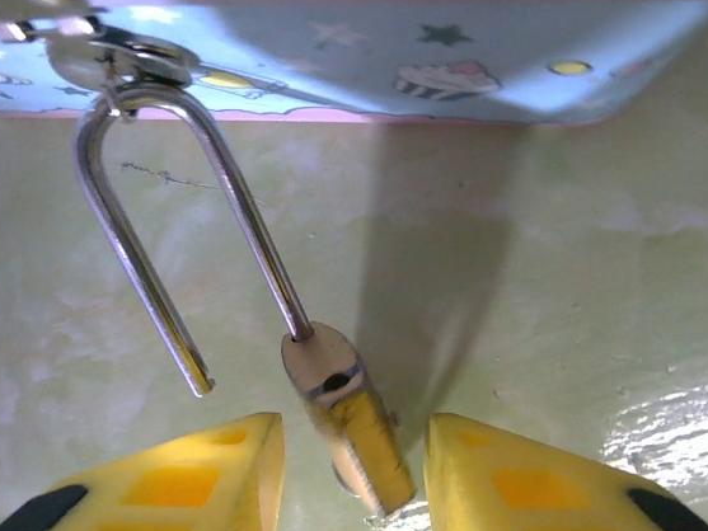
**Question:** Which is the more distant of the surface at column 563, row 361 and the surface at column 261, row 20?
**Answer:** surface at column 563, row 361

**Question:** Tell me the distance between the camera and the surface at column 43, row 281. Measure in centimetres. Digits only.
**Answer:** 13

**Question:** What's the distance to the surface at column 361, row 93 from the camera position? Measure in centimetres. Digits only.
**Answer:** 9

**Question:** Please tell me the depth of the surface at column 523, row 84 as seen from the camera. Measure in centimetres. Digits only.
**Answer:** 8

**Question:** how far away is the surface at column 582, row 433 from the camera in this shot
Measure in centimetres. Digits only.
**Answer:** 10

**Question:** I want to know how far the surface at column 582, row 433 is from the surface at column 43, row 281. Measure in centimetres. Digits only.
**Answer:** 14

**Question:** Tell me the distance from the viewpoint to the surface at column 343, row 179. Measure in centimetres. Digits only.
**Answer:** 11

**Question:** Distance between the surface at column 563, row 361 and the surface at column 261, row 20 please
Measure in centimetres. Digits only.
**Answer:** 9

